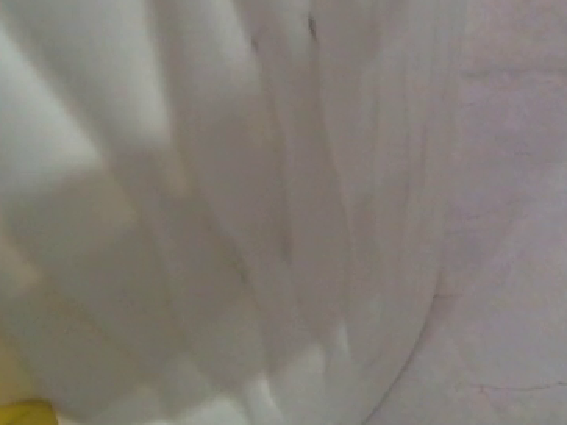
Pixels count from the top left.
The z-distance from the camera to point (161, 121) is 8cm.
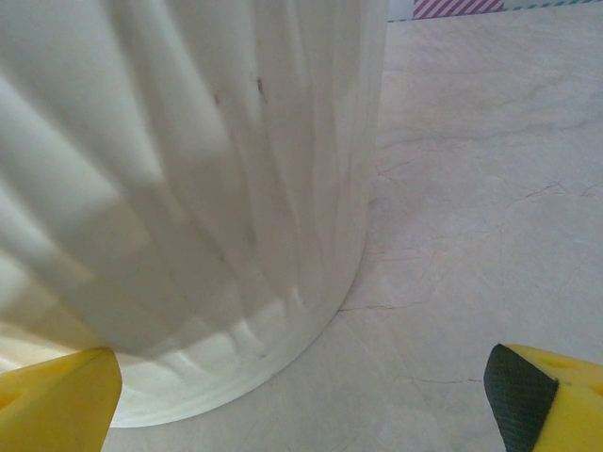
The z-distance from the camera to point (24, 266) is 7cm.
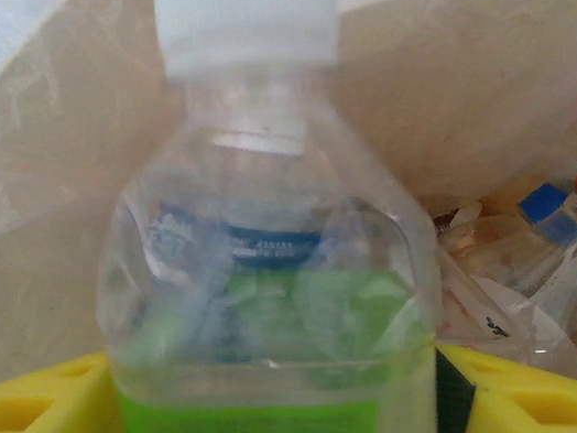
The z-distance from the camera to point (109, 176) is 12cm.
